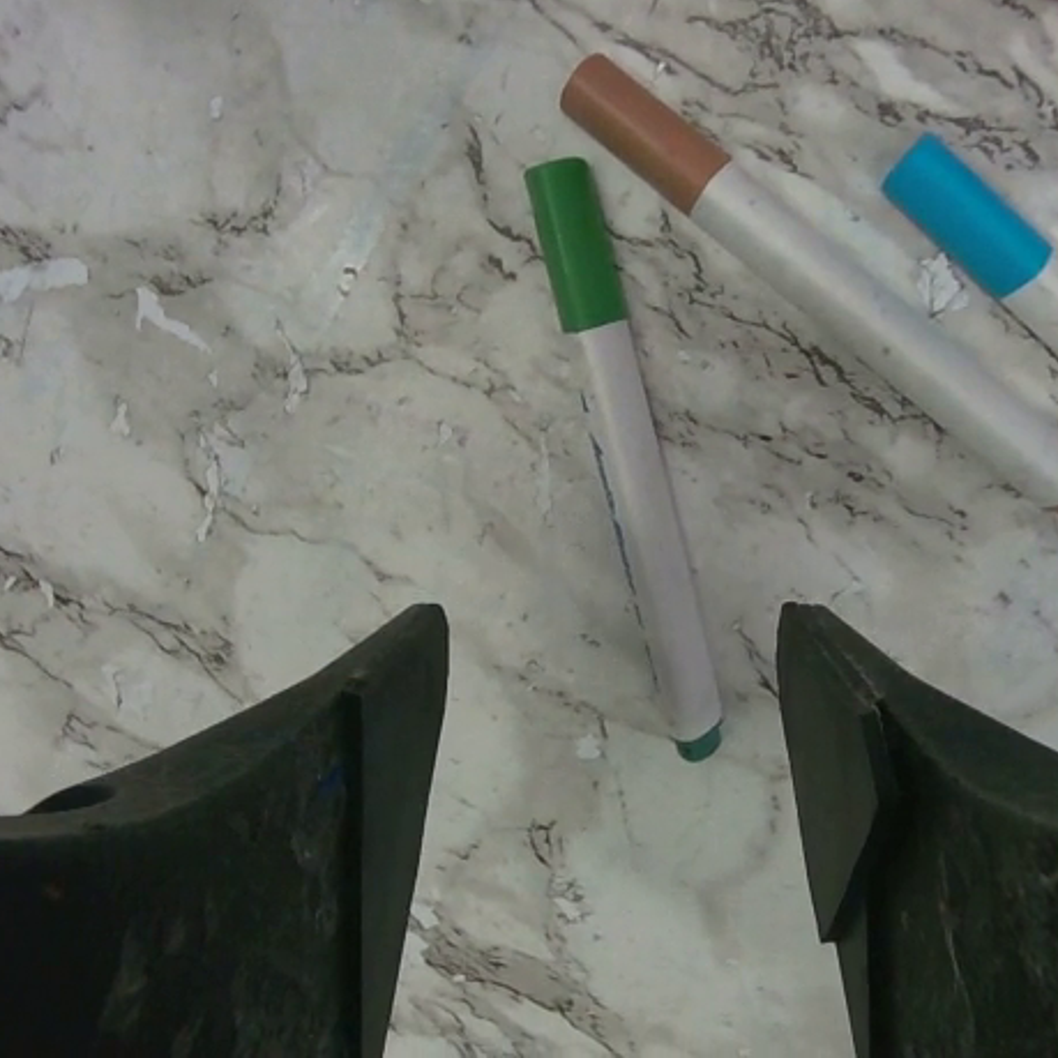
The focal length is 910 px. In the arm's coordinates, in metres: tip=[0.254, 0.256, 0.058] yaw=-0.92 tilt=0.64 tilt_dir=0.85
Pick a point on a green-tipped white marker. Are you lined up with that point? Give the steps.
Green-tipped white marker: at (561, 187)
Spot straight below the gripper: (646, 550)
Error right in the picture ≈ -0.014 m
Error up in the picture ≈ 0.071 m
Picture right, in the arm's axes = (cos(yaw), sin(yaw)) = (cos(-0.92), sin(-0.92)) = (0.606, -0.796)
Picture up, in the arm's axes = (-sin(yaw), cos(yaw)) = (0.796, 0.606)
Move = error right × picture right + error up × picture up = -0.014 × (0.606, -0.796) + 0.071 × (0.796, 0.606) = (0.048, 0.054) m
Goal = tip + move = (0.254, 0.256) + (0.048, 0.054) = (0.302, 0.310) m
Length of the move = √(0.048² + 0.054²) = 0.072 m
Lined up (within 0.02 m)? 0.072 ≥ 0.02, so no
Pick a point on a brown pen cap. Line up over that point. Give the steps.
Brown pen cap: at (607, 102)
Spot straight below the gripper: (646, 550)
Error right in the picture ≈ -0.005 m
Error up in the picture ≈ 0.084 m
Picture right, in the arm's axes = (cos(yaw), sin(yaw)) = (cos(-0.92), sin(-0.92)) = (0.606, -0.796)
Picture up, in the arm's axes = (-sin(yaw), cos(yaw)) = (0.796, 0.606)
Move = error right × picture right + error up × picture up = -0.005 × (0.606, -0.796) + 0.084 × (0.796, 0.606) = (0.064, 0.055) m
Goal = tip + move = (0.254, 0.256) + (0.064, 0.055) = (0.318, 0.311) m
Length of the move = √(0.064² + 0.055²) = 0.084 m
Lined up before the move (within 0.02 m)? 0.084 ≥ 0.02, so no
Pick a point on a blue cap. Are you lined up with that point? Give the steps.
Blue cap: at (934, 187)
Spot straight below the gripper: (646, 550)
Error right in the picture ≈ 0.052 m
Error up in the picture ≈ 0.070 m
Picture right, in the arm's axes = (cos(yaw), sin(yaw)) = (cos(-0.92), sin(-0.92)) = (0.606, -0.796)
Picture up, in the arm's axes = (-sin(yaw), cos(yaw)) = (0.796, 0.606)
Move = error right × picture right + error up × picture up = 0.052 × (0.606, -0.796) + 0.070 × (0.796, 0.606) = (0.087, 0.001) m
Goal = tip + move = (0.254, 0.256) + (0.087, 0.001) = (0.341, 0.257) m
Length of the move = √(0.087² + 0.001²) = 0.087 m
Lined up (within 0.02 m)? 0.087 ≥ 0.02, so no
